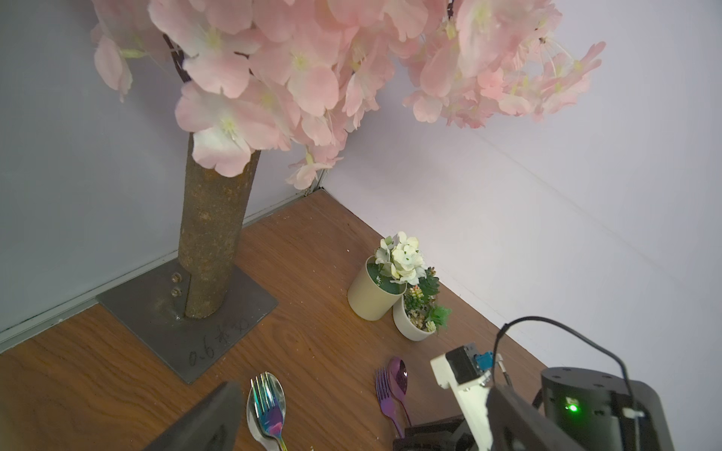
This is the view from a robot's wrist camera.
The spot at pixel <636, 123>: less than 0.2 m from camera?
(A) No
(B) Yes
(A) No
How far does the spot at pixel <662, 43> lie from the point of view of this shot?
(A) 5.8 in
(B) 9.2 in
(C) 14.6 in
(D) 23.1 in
(C) 14.6 in
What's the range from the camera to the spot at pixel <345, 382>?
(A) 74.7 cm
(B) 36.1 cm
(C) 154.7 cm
(B) 36.1 cm
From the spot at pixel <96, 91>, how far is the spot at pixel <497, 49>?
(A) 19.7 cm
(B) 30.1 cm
(B) 30.1 cm
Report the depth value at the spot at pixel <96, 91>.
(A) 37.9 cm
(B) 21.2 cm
(B) 21.2 cm
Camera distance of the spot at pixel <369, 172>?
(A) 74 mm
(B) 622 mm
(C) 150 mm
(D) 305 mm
(B) 622 mm
